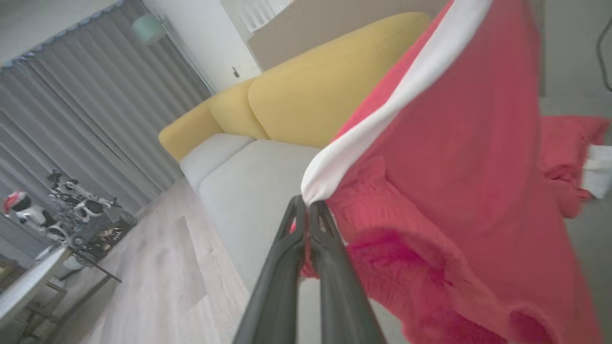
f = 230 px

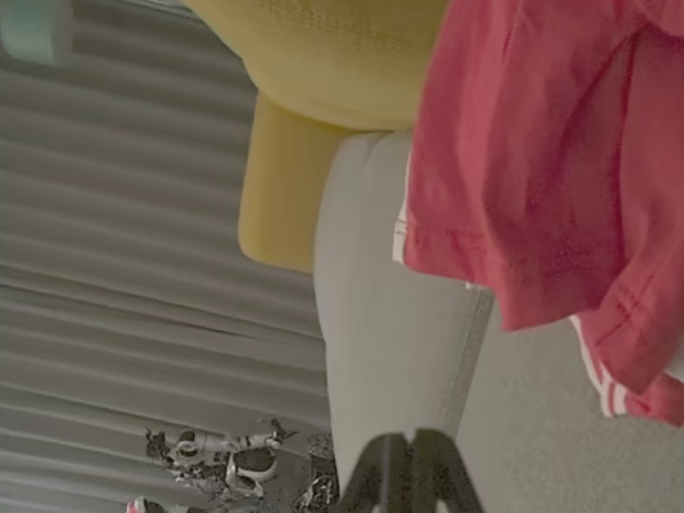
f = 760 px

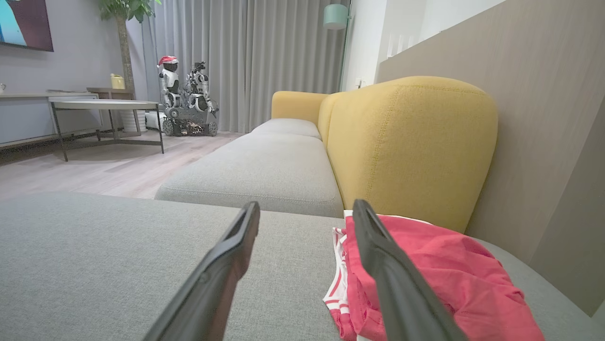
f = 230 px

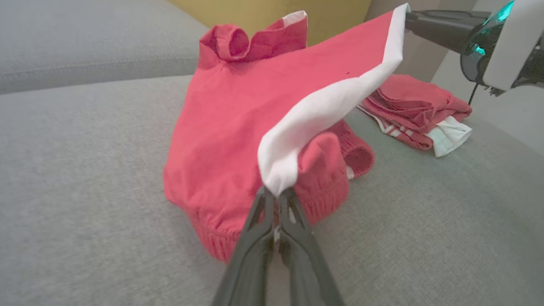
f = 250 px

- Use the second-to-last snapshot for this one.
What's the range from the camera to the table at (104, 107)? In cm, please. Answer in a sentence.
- From where the picture was taken, the table at (104, 107) is about 171 centimetres away.
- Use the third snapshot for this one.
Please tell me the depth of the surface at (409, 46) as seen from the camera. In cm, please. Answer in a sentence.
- By my estimate, the surface at (409, 46) is 161 centimetres from the camera.
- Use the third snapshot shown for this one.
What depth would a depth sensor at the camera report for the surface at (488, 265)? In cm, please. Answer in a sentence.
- The distance from the camera to the surface at (488, 265) comes out to 25 centimetres.
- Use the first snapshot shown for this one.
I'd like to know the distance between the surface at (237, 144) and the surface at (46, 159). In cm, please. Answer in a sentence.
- The 3D distance between the surface at (237, 144) and the surface at (46, 159) comes to 261 centimetres.
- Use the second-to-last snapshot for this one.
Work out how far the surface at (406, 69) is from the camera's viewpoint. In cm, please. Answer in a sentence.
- The depth of the surface at (406, 69) is 119 centimetres.
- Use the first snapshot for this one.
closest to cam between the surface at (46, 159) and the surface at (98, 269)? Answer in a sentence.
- Of the surface at (46, 159) and the surface at (98, 269), the shallower in depth is the surface at (98, 269).
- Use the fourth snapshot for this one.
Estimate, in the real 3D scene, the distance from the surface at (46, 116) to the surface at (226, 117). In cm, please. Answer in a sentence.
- A straight line from the surface at (46, 116) to the surface at (226, 117) would be 17 centimetres long.
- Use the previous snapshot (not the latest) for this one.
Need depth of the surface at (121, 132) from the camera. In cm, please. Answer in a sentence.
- The distance between the lens and the surface at (121, 132) is 278 centimetres.
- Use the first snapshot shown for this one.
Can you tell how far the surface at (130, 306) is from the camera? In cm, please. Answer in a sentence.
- The camera is separated from the surface at (130, 306) by 143 centimetres.
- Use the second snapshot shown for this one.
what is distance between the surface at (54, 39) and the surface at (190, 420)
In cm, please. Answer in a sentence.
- The surface at (54, 39) and the surface at (190, 420) are 190 centimetres apart.
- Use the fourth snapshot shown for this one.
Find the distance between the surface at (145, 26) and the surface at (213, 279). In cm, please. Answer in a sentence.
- The distance from the surface at (145, 26) to the surface at (213, 279) is 56 centimetres.
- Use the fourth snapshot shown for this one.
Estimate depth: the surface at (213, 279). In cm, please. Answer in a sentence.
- The estimated depth of the surface at (213, 279) from the camera is 13 centimetres.
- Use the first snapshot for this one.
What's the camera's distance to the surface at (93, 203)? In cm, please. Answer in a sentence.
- Seen from the camera, the surface at (93, 203) lies at a depth of 253 centimetres.
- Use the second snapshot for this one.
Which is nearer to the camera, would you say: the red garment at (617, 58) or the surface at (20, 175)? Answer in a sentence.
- Of the red garment at (617, 58) and the surface at (20, 175), the lower depth value goes to the red garment at (617, 58).
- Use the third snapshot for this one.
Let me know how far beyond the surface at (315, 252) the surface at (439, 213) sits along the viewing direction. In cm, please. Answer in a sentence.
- The depth of the surface at (439, 213) exceeds that of the surface at (315, 252) by 25 centimetres.
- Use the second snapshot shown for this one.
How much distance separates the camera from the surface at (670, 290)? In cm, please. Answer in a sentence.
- The surface at (670, 290) has a depth from the camera of 18 centimetres.
